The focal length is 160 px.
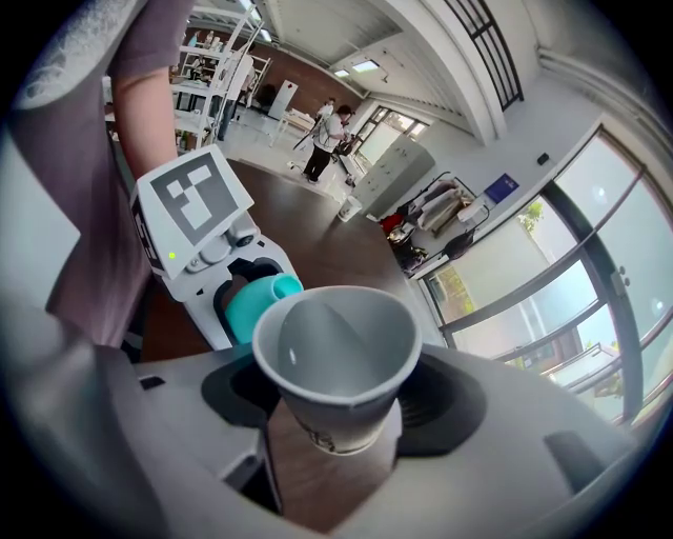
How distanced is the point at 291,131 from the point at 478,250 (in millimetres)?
5999

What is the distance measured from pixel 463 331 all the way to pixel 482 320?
323 mm

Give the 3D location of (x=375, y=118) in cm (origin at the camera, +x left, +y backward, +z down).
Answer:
(-129.2, -437.4, -513.3)

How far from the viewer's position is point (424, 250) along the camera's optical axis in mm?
2237

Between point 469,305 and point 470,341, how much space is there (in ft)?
1.71

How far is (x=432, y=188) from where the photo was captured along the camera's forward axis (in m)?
1.95

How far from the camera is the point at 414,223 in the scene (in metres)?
2.21

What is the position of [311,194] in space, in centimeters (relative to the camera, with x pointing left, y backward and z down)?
(11.4, -61.9, -28.5)

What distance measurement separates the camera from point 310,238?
0.47 m

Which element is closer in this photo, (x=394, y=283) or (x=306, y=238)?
(x=306, y=238)

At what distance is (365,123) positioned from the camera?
4.81 m

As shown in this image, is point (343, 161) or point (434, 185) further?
point (343, 161)

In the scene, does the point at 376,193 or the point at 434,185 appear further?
the point at 376,193

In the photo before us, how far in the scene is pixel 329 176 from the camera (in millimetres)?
3590

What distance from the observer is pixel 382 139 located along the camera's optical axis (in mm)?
3984

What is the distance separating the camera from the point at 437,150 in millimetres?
2244

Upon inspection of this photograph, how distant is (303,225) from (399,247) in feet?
7.25
